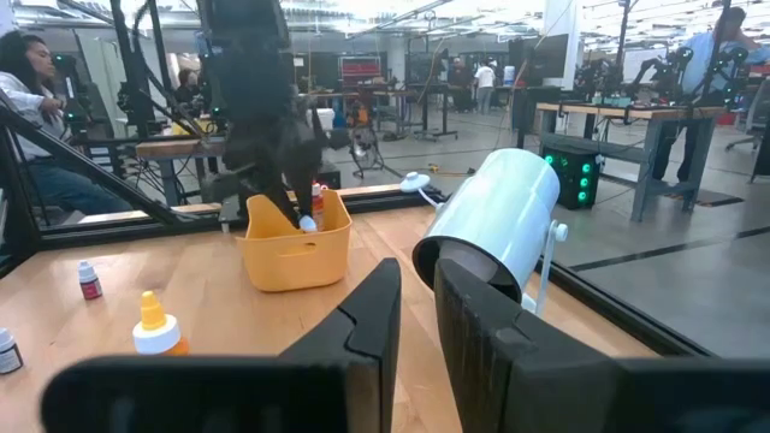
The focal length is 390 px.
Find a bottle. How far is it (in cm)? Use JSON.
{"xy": [89, 280], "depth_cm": 47.3}
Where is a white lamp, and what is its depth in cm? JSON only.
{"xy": [493, 230], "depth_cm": 33.9}
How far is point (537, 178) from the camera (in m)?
0.39
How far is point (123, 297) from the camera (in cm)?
47.6
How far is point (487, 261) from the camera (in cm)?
34.6
